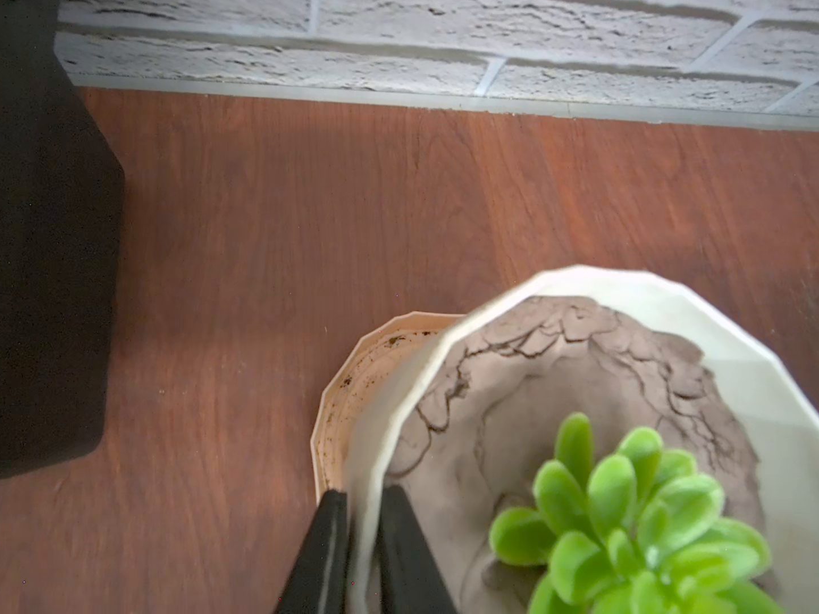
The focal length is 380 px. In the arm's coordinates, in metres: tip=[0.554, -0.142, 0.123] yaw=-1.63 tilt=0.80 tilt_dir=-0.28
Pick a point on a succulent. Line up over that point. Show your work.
Succulent: pixel (633, 539)
Going straight down, the gripper lands at: (366, 501)
Offset right in the picture ≈ 0.067 m
Offset up in the picture ≈ -0.009 m
Picture right, in the arm's axes = (cos(yaw), sin(yaw)) = (cos(-1.63), sin(-1.63)) = (-0.059, -0.998)
Picture up, in the arm's axes = (-sin(yaw), cos(yaw)) = (0.998, -0.059)
Move = offset right * picture right + offset up * picture up = 0.067 * (-0.059, -0.998) + (-0.009) * (0.998, -0.059) = (-0.013, -0.066) m
Goal = tip + move = (0.554, -0.142) + (-0.013, -0.066) = (0.541, -0.208) m
Length of the move = sqrt((-0.013)^2 + (-0.066)^2) = 0.067 m
Lined up to begin with (within 0.02 m)? 0.067 >= 0.02, so no
